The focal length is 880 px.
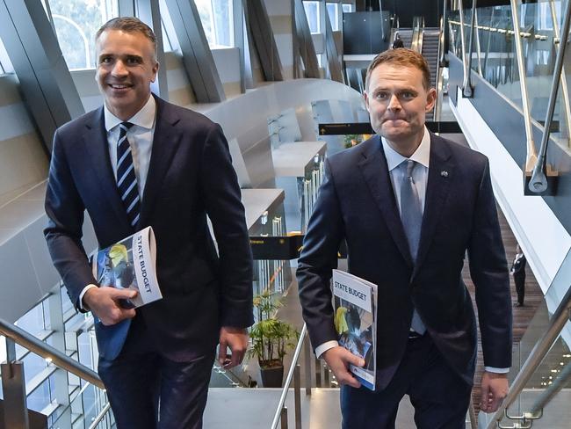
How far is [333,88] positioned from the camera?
1195 inches

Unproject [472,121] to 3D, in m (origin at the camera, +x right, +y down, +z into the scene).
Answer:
(2.37, -1.18, 11.18)

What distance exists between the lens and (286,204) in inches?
917

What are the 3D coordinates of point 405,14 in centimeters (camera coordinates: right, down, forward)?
(552, -919, 4050)

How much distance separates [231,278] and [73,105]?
750 centimetres

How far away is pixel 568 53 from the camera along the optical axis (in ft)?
15.4

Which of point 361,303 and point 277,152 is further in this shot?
point 277,152

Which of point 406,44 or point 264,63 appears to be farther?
point 406,44

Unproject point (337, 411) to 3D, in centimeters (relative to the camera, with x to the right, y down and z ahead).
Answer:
(41, 153, 682)

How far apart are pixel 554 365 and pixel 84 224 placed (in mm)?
6157

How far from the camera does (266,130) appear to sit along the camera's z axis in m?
21.3

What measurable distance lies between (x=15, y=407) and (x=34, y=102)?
22.5 feet

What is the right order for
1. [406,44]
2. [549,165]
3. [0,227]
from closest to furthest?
[549,165] < [0,227] < [406,44]

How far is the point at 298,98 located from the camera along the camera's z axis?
2577 cm

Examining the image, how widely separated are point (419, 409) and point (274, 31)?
22.9 m

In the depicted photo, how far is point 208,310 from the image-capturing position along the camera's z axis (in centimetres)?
273

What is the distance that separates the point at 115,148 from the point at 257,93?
18348 mm

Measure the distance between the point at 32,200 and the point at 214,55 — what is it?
1035 cm

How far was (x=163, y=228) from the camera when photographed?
2.65 metres

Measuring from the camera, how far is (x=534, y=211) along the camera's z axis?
572 cm

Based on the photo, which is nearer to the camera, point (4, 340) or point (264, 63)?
point (4, 340)

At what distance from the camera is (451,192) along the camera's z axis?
8.34 feet

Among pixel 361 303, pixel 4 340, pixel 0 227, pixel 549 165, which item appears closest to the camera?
pixel 361 303
